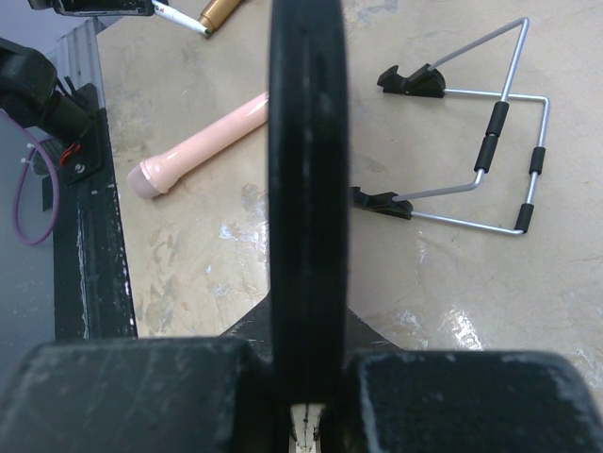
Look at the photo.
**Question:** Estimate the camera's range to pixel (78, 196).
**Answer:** 54.4 cm

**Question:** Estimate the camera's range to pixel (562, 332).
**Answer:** 29.5 cm

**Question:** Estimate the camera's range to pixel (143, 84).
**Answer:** 60.0 cm

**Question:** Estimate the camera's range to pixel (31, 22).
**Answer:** 70.5 cm

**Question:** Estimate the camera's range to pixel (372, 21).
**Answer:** 48.3 cm

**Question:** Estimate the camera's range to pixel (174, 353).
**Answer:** 4.2 cm

